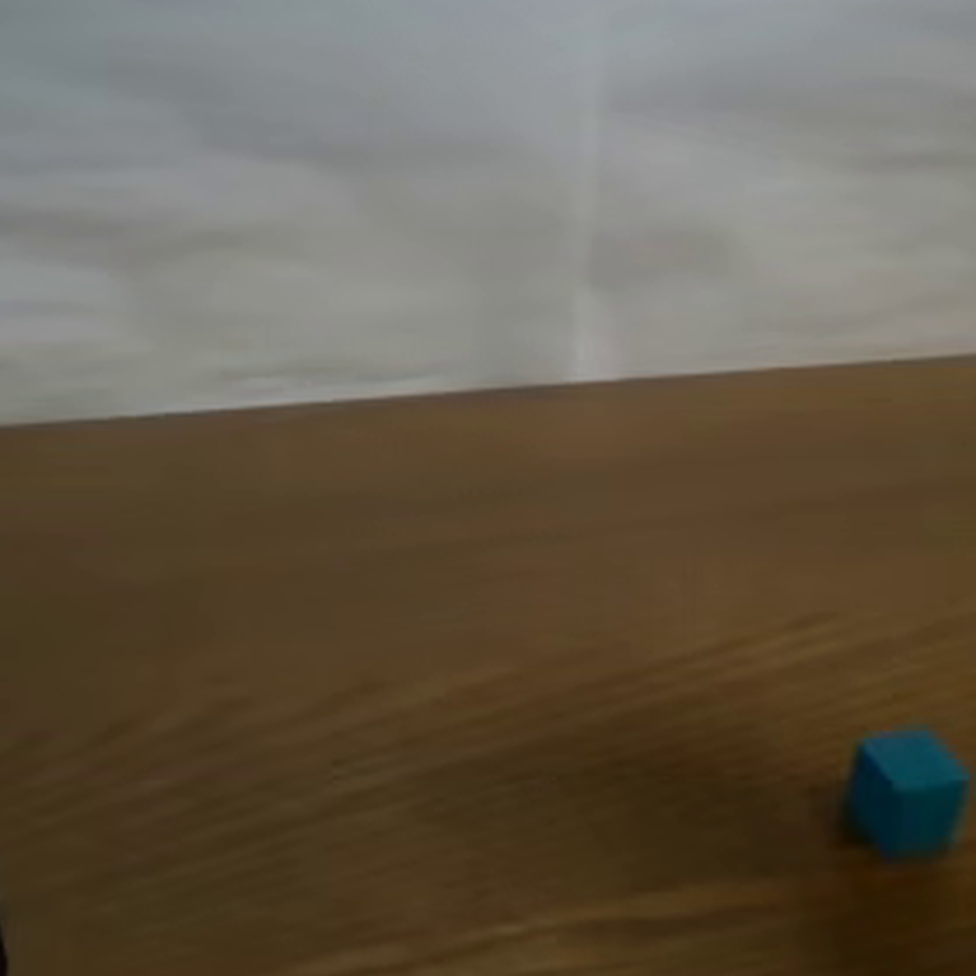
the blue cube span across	37 mm
